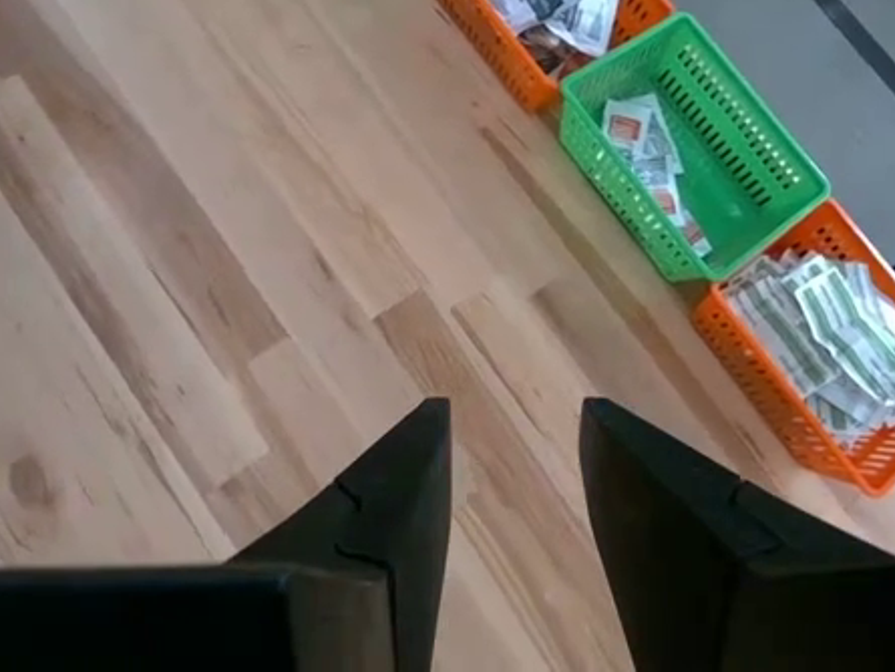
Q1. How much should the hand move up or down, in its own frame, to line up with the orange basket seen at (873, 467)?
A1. down: 164 millimeters

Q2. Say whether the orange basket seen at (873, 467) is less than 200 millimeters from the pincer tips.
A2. no

